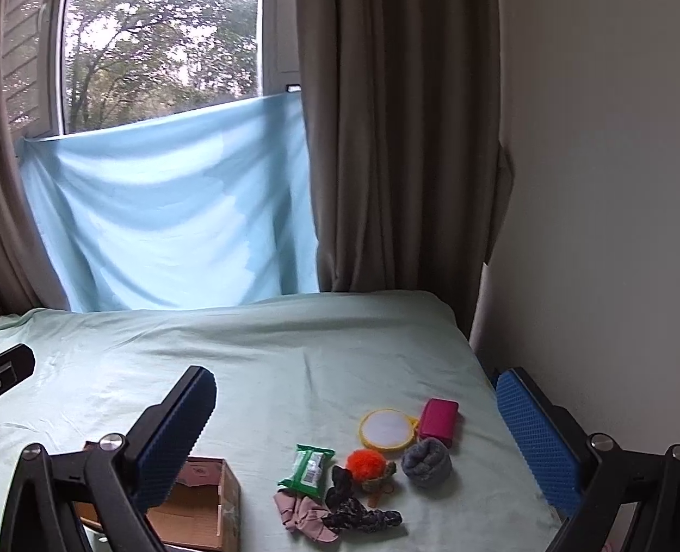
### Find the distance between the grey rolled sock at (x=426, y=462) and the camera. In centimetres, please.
45.1 cm

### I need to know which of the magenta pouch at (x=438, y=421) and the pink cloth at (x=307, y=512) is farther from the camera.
The magenta pouch

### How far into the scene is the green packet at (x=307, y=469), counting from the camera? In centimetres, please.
48.0 cm

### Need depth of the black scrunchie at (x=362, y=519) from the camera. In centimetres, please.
39.6 cm

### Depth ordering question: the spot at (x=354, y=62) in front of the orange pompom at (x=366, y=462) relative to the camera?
Nope

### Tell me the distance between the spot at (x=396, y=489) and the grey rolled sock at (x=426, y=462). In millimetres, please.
79 mm

